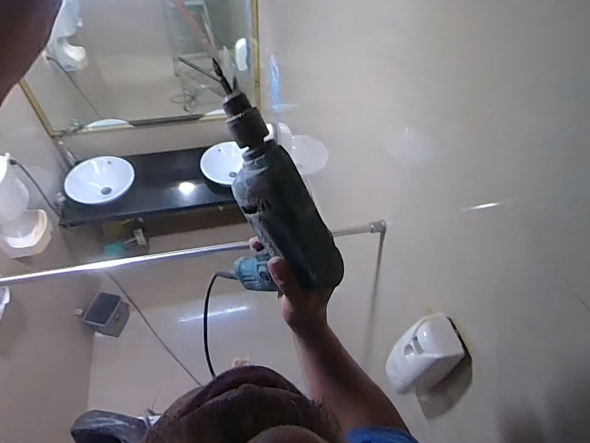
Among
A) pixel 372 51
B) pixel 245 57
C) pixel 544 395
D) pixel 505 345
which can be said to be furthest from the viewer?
pixel 245 57

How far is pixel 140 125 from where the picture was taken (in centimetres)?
263.0

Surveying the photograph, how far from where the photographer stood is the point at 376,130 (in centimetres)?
219.9

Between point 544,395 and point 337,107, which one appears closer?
point 544,395

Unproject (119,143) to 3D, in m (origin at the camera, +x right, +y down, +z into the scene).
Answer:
(-1.226, -0.545, 2.552)

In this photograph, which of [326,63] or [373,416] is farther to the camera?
[326,63]

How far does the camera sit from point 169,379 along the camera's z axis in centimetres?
251.9

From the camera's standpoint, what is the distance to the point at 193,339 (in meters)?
2.552

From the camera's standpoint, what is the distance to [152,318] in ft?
8.419

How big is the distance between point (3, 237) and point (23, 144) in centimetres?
91.1

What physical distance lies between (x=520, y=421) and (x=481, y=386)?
75mm

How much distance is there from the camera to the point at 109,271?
2.492m

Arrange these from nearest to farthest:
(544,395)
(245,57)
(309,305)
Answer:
(309,305), (544,395), (245,57)

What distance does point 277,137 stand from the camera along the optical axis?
208.9 cm

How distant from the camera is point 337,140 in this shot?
8.026ft

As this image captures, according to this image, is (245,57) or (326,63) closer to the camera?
(326,63)

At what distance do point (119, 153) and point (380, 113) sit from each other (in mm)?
1799

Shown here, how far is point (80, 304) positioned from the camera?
2.333 m

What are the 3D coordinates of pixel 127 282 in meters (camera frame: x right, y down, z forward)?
(-1.164, 0.422, 2.536)

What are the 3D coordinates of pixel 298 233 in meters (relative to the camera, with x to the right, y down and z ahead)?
(0.003, 0.012, 0.364)

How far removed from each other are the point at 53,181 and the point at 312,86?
1848 mm

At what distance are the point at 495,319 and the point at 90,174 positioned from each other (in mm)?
2596

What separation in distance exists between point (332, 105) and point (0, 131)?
2.009m
